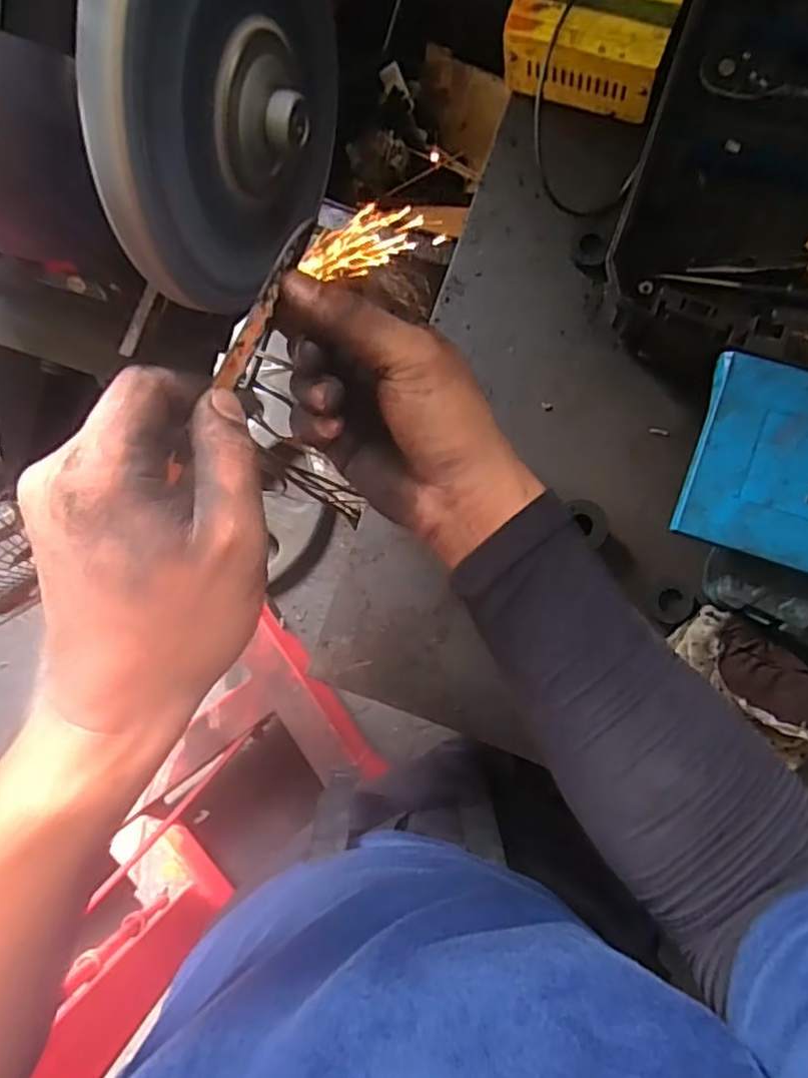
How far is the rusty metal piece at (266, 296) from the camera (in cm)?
28.6
